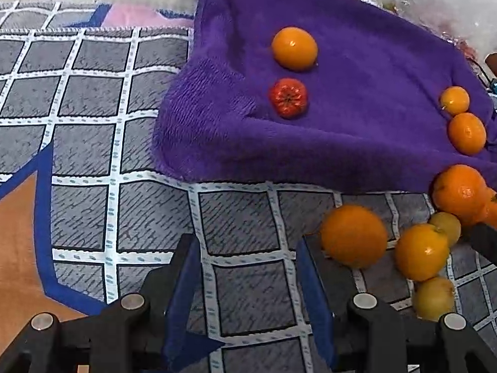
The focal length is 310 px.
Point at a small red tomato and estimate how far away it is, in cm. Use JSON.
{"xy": [287, 95], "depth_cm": 18.2}
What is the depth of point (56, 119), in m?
0.150
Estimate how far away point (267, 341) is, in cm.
12.0
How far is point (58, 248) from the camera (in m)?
0.112
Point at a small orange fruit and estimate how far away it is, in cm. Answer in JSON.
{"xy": [293, 47], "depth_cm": 20.7}
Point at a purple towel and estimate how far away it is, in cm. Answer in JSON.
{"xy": [391, 92], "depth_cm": 25.9}
